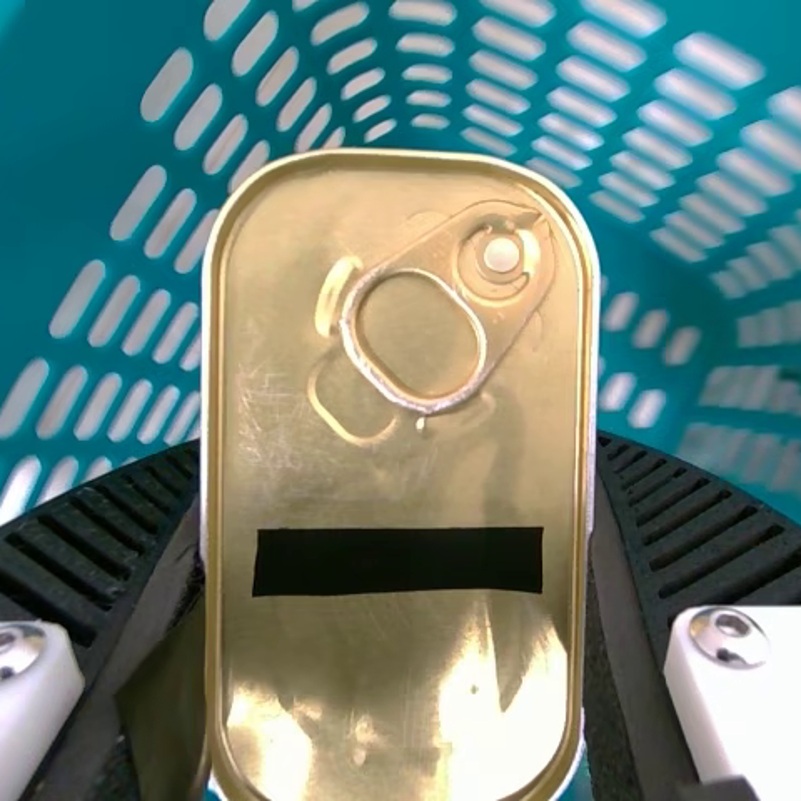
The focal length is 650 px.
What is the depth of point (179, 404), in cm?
24.5
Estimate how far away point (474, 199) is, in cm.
9.8
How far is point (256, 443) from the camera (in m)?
0.094
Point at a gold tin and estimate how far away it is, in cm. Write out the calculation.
Pixel: (404, 670)
Endpoints: (200, 473), (593, 477)
Apparent span = sqrt((593 - 200)^2 + (477 - 473)^2) = 393 px
True span ≈ 5.8 cm
Distance = focal length * true span / apparent span = 650 * 5.8 / 393 = 9.6 cm
